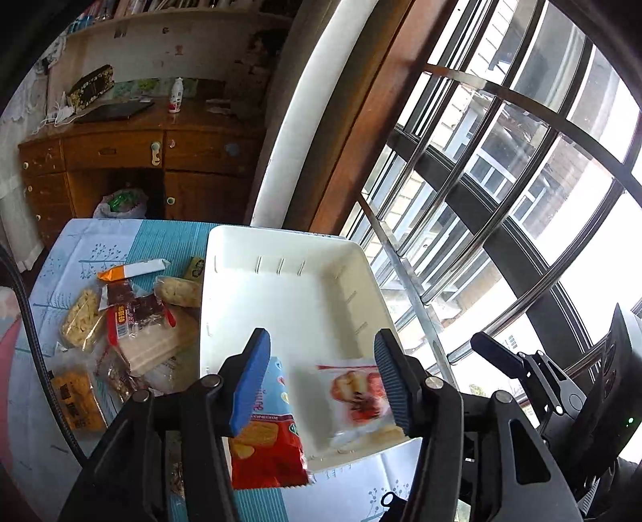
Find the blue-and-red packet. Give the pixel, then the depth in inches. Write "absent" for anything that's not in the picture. 269,433, 7.6 inches
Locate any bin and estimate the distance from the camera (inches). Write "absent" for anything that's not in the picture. 280,289, 15.6 inches
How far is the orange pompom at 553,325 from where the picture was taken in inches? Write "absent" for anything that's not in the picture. absent
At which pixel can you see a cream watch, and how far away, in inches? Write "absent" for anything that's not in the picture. absent
